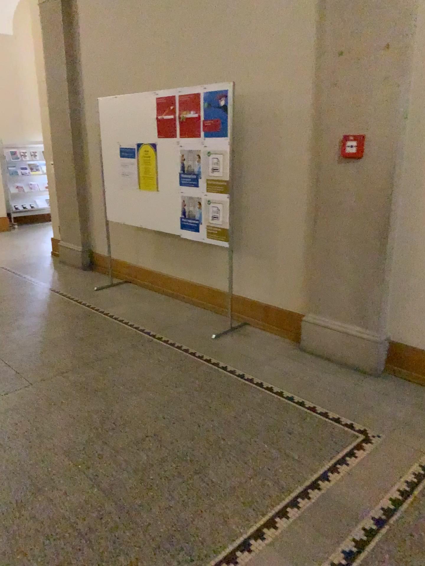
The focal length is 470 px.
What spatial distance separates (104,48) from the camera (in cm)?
493

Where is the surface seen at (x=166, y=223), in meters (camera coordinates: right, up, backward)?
(-0.41, 0.48, -4.22)

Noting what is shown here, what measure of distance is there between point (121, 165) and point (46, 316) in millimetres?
1606

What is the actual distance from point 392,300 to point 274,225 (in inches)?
42.6

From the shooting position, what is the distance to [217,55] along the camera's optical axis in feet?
12.5

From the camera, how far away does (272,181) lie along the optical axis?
12.0 ft

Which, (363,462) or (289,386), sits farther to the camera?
(289,386)

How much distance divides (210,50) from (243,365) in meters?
2.54

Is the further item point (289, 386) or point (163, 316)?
point (163, 316)

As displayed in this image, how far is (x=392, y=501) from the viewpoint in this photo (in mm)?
2047

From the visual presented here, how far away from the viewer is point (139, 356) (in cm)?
346

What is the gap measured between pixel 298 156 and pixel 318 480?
2.19 meters

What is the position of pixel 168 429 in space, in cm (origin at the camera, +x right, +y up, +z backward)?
(-24, -84, -257)

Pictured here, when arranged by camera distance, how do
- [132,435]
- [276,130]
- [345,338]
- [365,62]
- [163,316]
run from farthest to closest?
1. [163,316]
2. [276,130]
3. [345,338]
4. [365,62]
5. [132,435]

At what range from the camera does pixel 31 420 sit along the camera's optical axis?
266 centimetres

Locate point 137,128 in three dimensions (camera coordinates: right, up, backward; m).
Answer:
(-0.68, 1.37, -4.32)

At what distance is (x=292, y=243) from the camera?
3613mm

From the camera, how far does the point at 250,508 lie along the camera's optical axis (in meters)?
2.01

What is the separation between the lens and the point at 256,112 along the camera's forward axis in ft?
11.9

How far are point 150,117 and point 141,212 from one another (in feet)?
2.85

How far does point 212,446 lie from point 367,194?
180 cm

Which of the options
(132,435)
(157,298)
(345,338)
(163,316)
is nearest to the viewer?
(132,435)
